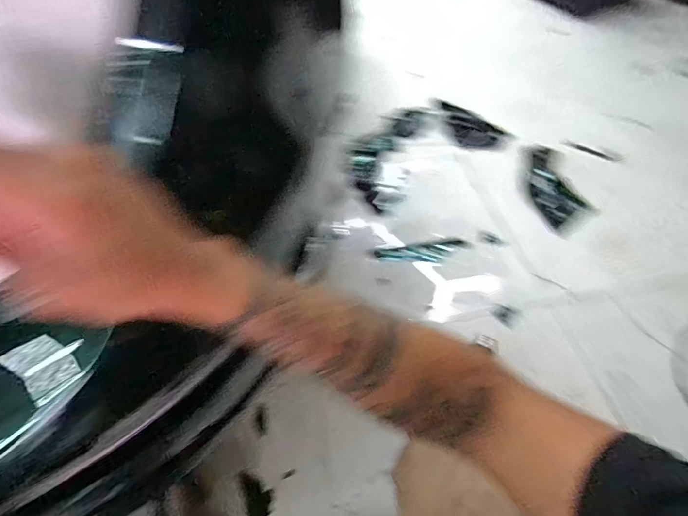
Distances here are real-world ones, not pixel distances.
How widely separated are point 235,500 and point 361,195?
0.846m

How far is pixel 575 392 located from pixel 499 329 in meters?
0.194

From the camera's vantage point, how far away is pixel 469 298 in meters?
0.983

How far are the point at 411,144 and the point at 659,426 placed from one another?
115.8 cm

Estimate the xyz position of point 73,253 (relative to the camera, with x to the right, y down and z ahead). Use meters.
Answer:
(-0.113, -0.002, 0.158)

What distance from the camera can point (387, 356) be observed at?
9.36 inches

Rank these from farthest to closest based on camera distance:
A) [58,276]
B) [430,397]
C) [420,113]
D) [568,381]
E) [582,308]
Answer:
[420,113], [582,308], [568,381], [430,397], [58,276]

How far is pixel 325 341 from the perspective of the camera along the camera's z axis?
230 millimetres

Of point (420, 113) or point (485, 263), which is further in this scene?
point (420, 113)

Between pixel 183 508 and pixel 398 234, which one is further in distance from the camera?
pixel 398 234

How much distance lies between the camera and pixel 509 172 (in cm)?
126.5

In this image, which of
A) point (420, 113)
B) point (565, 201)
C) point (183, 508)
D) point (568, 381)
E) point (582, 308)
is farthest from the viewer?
point (420, 113)

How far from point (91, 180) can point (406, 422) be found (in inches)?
8.86

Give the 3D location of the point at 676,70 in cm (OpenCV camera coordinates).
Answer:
(170.3, -96.2, 199.9)

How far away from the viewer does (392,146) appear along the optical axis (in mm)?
1394

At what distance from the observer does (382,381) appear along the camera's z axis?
0.241 metres

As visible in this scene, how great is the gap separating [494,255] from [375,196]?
400mm

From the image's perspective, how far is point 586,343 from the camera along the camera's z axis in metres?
0.903

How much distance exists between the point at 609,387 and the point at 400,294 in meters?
0.490

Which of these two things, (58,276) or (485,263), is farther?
(485,263)

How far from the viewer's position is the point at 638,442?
0.778 ft

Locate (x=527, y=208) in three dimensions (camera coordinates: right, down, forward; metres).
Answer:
(0.577, -0.156, 1.223)

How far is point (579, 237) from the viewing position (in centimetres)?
112.4
